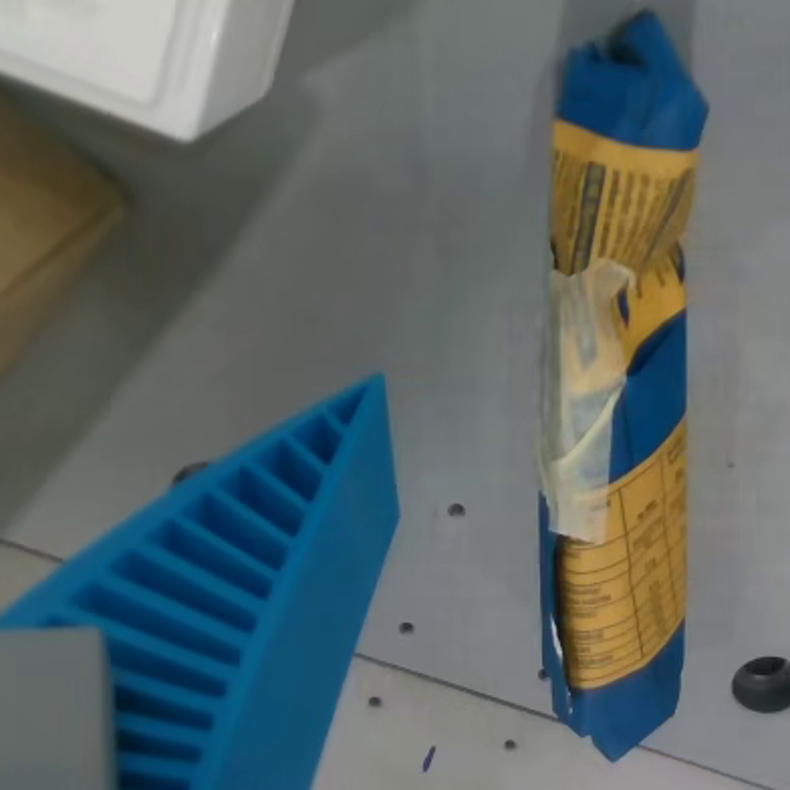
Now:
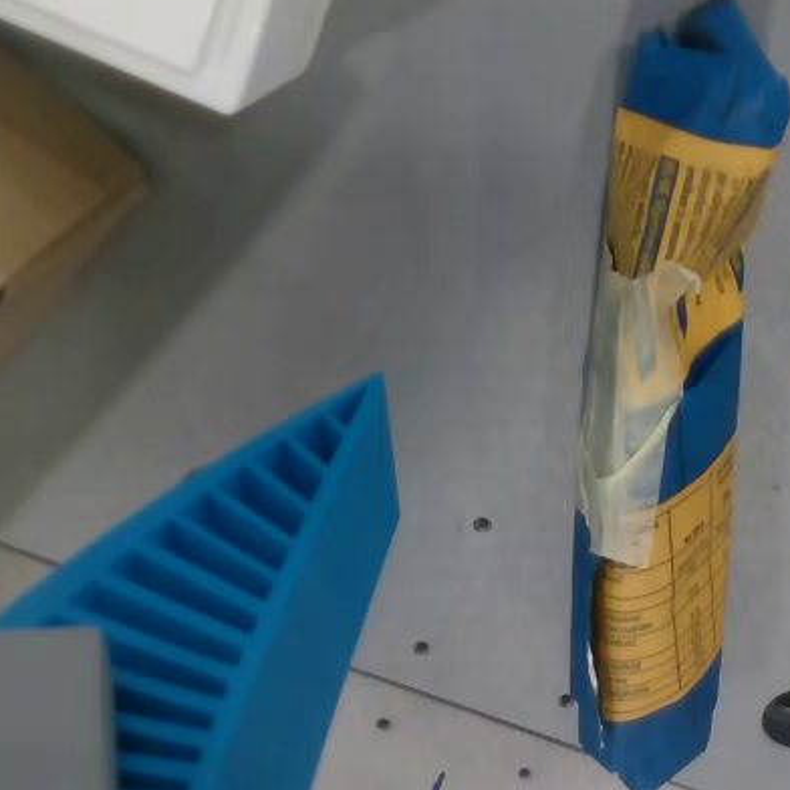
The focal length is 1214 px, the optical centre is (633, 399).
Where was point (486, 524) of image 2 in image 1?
[460, 510]
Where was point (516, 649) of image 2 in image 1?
[496, 628]
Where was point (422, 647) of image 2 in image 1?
[407, 628]
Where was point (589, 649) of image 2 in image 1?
[553, 622]
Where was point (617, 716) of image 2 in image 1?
[584, 683]
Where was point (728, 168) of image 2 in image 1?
[651, 170]
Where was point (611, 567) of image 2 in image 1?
[569, 543]
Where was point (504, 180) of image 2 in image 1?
[457, 188]
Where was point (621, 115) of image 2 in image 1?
[556, 126]
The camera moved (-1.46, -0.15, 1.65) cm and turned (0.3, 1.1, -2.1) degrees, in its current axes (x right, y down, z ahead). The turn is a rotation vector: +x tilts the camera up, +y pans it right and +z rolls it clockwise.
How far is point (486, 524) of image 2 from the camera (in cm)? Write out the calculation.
Match in image 1: (460, 510)
Lens distortion: small
Without the rotation = (460, 510) rotated by (-0.3, -1.1, 2.1) degrees = (432, 510)
Parallax in x = 432 - 486 = -54 px
Pixels from centre = 432 - 633 = -201 px
Depth = (focal length · move right - pixels from centre · move ahead) / parallax = (1214 · (-1.46) - (-201) · 1.65) / (-54) = (-1772.44 - (-331.65)) / (-54) = -1440.79 / (-54) = 26.7 cm
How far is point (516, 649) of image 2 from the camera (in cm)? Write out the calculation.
Match in image 1: (496, 628)
Lens distortion: small
Without the rotation = (496, 628) rotated by (-0.3, -1.1, 2.1) degrees = (464, 630)
Parallax in x = 464 - 516 = -52 px
Pixels from centre = 464 - 633 = -169 px
Depth = (focal length · move right - pixels from centre · move ahead) / parallax = (1214 · (-1.46) - (-169) · 1.65) / (-52) = (-1772.44 - (-278.85)) / (-52) = -1493.59 / (-52) = 28.7 cm
